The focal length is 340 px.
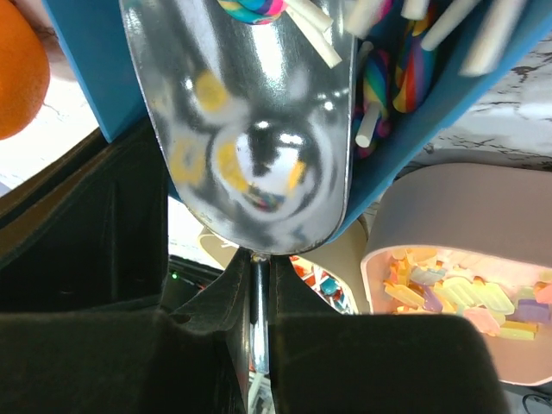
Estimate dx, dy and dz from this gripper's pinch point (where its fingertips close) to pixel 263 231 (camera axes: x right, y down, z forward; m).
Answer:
(0.001, -0.012, -0.037)

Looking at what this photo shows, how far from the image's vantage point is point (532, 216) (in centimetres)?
10.7

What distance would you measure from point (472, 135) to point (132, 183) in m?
0.14

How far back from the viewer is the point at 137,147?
140 millimetres

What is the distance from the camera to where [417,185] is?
134mm

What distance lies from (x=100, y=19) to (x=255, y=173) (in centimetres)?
6.7

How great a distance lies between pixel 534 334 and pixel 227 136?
235 millimetres

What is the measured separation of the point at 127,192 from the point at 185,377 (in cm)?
11.9

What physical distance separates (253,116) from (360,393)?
7.7 cm

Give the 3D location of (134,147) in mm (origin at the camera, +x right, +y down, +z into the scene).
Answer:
(-59, -25, 139)

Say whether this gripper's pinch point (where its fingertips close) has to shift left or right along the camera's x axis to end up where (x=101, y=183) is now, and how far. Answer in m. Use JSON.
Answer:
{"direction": "left", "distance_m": 0.063}

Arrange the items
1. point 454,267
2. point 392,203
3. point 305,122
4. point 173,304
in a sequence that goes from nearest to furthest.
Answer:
1. point 305,122
2. point 392,203
3. point 454,267
4. point 173,304

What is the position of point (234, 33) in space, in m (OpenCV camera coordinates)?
(-0.011, -0.042, 0.081)

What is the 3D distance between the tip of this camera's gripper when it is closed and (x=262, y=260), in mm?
25

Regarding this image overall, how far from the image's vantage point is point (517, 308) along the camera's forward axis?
201mm

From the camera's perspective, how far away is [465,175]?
0.406 ft

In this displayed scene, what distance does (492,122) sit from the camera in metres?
0.11

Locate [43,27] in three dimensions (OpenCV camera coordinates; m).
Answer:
(-0.112, -0.087, 0.160)

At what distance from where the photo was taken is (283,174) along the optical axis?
100 mm

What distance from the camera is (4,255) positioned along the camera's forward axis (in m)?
0.11

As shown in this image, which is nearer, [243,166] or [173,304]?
[243,166]

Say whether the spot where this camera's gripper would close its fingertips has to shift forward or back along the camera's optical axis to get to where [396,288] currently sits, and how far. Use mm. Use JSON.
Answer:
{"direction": "forward", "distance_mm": 71}

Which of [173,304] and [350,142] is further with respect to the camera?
[173,304]

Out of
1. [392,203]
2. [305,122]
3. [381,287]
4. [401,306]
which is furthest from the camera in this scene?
[401,306]

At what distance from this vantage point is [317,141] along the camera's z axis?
92mm

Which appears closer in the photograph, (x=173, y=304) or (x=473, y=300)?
(x=473, y=300)

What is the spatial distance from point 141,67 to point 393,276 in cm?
18.6
